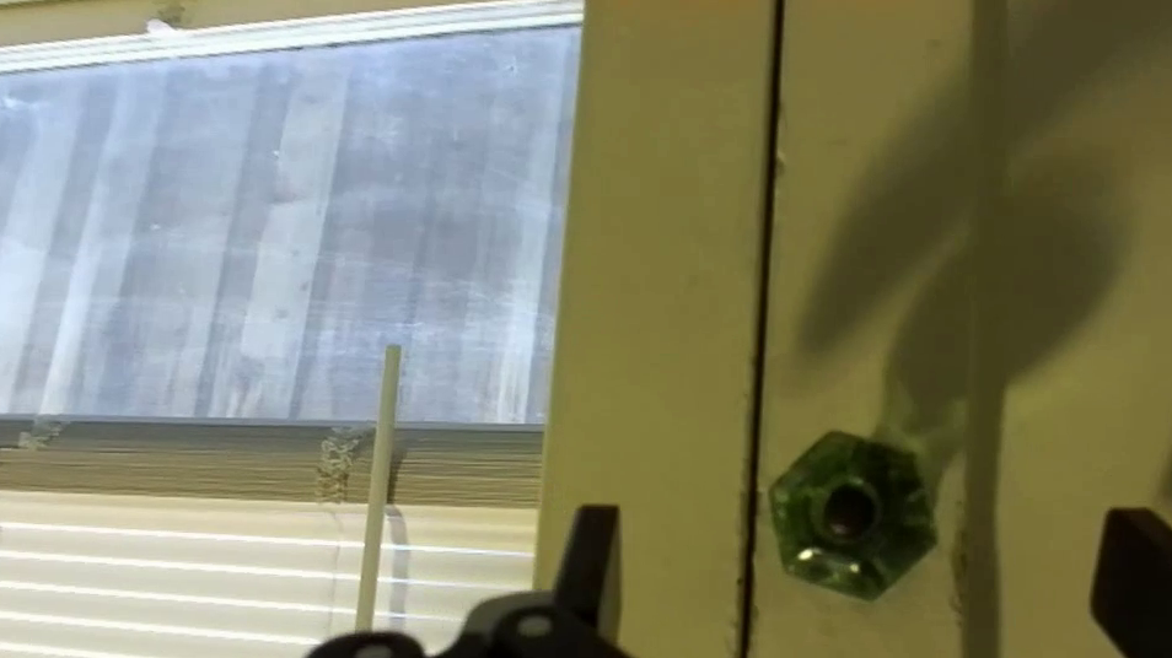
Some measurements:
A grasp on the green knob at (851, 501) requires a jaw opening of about 3.0 centimetres.
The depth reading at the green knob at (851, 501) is 15.0 centimetres.
